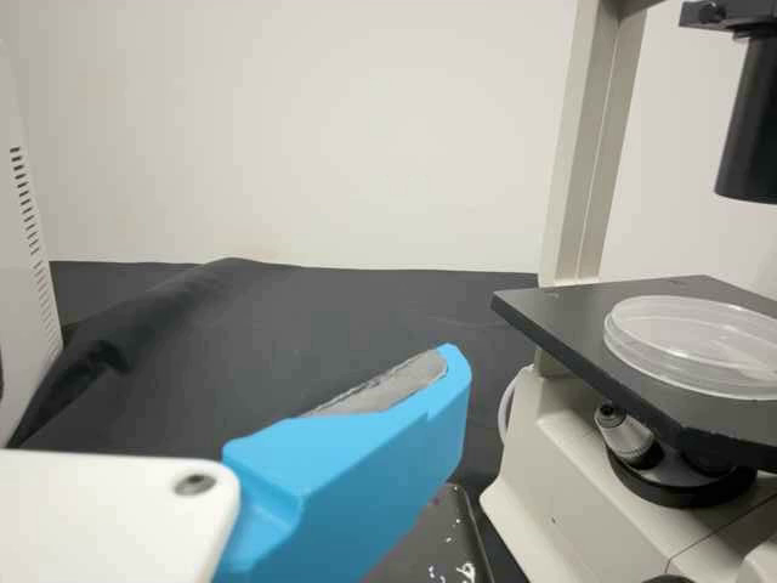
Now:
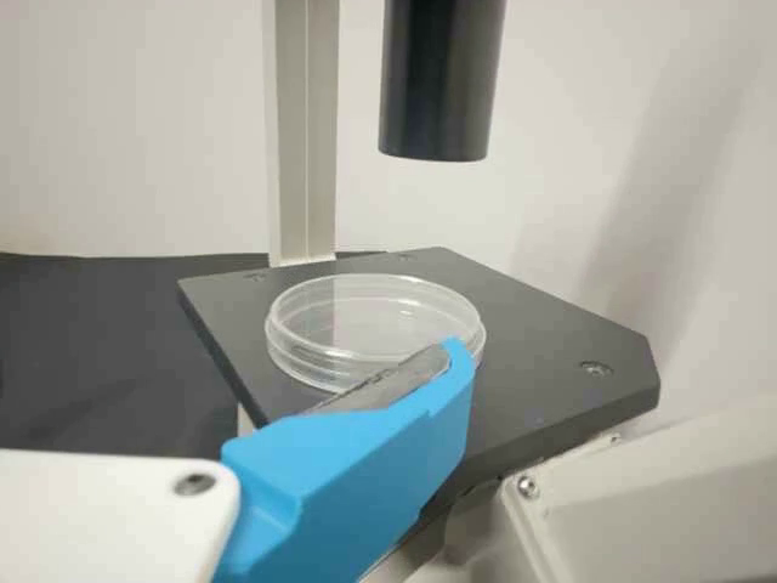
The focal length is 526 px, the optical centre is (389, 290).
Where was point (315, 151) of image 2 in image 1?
[599, 188]
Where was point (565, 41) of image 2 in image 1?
out of view
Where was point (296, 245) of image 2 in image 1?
[569, 270]
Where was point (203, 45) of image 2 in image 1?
[421, 87]
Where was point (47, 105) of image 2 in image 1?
[292, 141]
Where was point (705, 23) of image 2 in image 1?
out of view
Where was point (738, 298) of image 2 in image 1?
out of view
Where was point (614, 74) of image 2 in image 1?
out of view
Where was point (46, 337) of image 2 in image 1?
[297, 331]
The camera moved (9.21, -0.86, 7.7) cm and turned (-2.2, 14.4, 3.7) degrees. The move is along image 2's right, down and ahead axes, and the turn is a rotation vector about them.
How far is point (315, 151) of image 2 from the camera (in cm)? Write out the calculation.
Match in image 1: (599, 188)
Lens distortion: small
With the camera's turn undone = (599, 188) rotated by (2.2, -14.4, -3.7) degrees = (451, 165)
Parallax in x = 451 − 315 = 136 px
Pixels from centre = 451 − 389 = 62 px
Depth = (focal length × move right − pixels from centre × move ahead) / parallax = (526 × 9.21 − 62 × 7.7) / 136 = (4844.46 − 477.4) / 136 = 4367.06 / 136 = 32.1 cm
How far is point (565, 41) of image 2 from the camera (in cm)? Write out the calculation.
Match in image 1: out of view, so can't triangulate
Depth ≈ 62.1 cm
